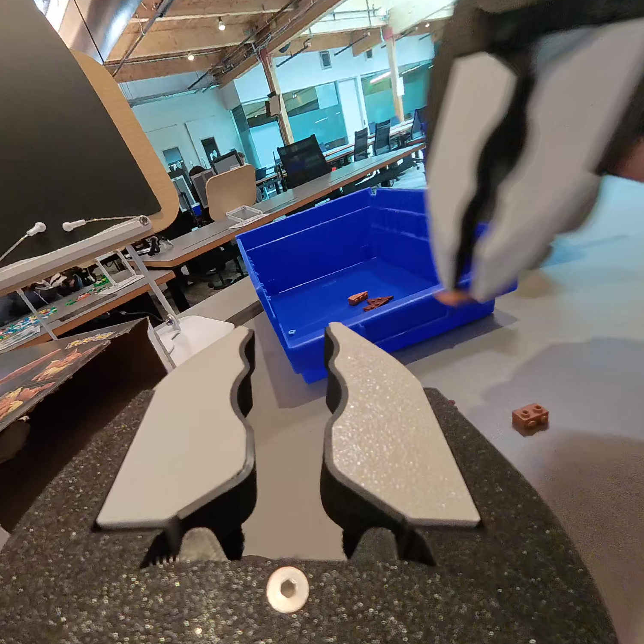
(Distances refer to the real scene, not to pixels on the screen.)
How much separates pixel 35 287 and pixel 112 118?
1.857 meters

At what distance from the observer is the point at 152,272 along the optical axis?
5.713ft

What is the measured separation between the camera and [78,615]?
40 millimetres

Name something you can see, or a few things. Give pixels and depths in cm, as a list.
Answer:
- brown brick (530, 416): 21.1 cm
- blue bin (325, 250): 54.3 cm
- white stand (64, 254): 39.3 cm

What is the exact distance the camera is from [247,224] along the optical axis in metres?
1.914

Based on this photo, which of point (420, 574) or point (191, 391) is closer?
point (420, 574)

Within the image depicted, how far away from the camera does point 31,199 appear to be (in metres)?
0.393

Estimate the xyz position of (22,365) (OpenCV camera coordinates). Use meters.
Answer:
(-0.312, 0.046, 0.329)

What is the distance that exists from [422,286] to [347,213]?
0.183 meters

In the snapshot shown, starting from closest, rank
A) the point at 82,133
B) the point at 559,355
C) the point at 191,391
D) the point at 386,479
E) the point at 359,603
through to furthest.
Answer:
the point at 359,603
the point at 386,479
the point at 191,391
the point at 559,355
the point at 82,133

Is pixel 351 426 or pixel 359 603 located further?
pixel 351 426

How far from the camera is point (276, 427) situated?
268 mm

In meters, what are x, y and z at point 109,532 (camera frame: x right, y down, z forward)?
(-0.038, 0.037, 0.055)

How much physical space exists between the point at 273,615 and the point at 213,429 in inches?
1.66

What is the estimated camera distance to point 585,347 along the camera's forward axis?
265 millimetres

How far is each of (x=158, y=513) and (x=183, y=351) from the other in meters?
0.408

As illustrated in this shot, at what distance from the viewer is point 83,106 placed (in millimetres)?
448

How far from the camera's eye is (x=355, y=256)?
559mm
